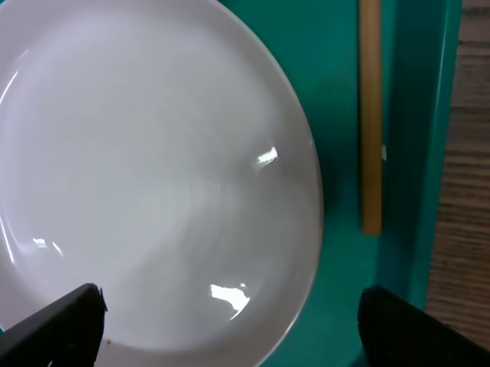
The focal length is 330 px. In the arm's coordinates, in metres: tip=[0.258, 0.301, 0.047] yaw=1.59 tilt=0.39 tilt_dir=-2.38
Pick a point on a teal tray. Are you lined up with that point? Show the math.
Teal tray: at (307, 32)
Going straight down, the gripper lands at: (262, 246)
Gap right in the picture ≈ 0.016 m
Gap up in the picture ≈ 0.087 m
Picture right, in the arm's axes = (cos(yaw), sin(yaw)) = (cos(1.59), sin(1.59)) = (-0.019, 1.000)
Picture up, in the arm's axes = (-sin(yaw), cos(yaw)) = (-1.000, -0.019)
Move = gap right · picture right + gap up · picture up = 0.016 · (-0.019, 1.000) + 0.087 · (-1.000, -0.019) = (-0.087, 0.014) m
New position = tip + move = (0.258, 0.301) + (-0.087, 0.014) = (0.171, 0.315) m
Distance to move = √((-0.087)² + 0.014²) = 0.088 m
Lined up (within 0.02 m)? 0.088 ≥ 0.02, so no
